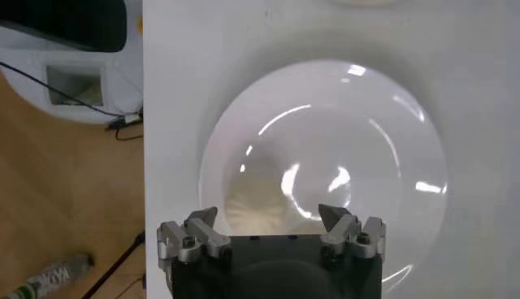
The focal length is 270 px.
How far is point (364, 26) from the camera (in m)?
0.350
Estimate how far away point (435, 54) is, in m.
0.355
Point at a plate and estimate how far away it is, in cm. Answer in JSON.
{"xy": [323, 137], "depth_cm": 35.4}
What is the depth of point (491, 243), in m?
0.371
